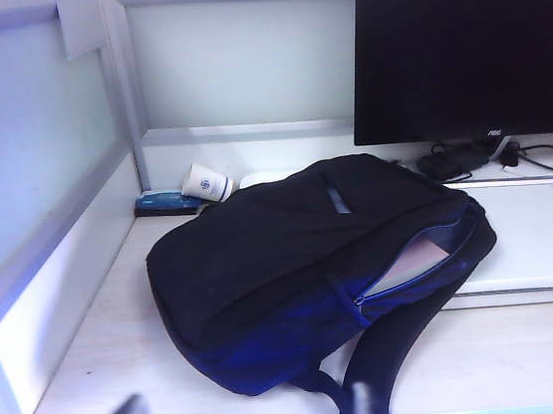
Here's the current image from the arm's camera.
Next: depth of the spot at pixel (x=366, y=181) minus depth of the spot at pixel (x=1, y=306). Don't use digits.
twenty-one centimetres
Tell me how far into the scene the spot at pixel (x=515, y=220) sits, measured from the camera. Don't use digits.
seventy-four centimetres
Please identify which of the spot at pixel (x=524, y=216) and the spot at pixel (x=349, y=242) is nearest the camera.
the spot at pixel (x=349, y=242)
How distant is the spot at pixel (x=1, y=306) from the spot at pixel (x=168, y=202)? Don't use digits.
forty-nine centimetres
